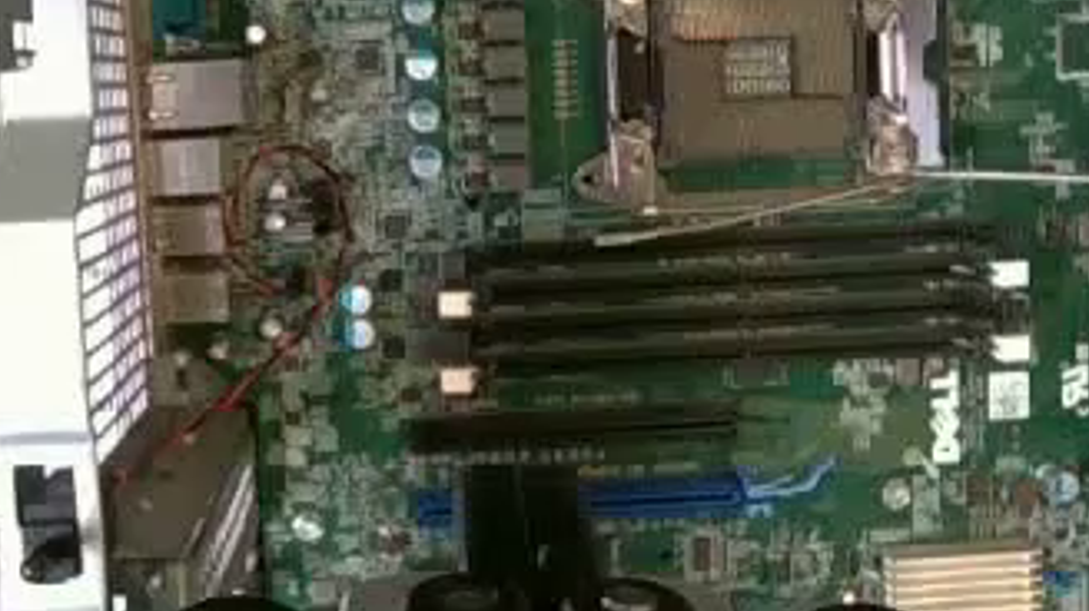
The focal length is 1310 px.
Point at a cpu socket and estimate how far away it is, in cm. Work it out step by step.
Position in the image: (761, 48)
Endpoints: (607, 74), (922, 59)
Apparent span = √((922 − 607)² + (74 − 59)²) = 315 px
True span ≈ 8.5 cm
Depth = focal length × true span / apparent span = 1310 × 8.5 / 315 = 35.3 cm
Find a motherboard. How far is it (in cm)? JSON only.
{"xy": [642, 114], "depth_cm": 35.5}
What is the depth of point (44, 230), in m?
0.21
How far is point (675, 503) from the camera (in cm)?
36.1
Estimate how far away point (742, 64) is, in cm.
35.5
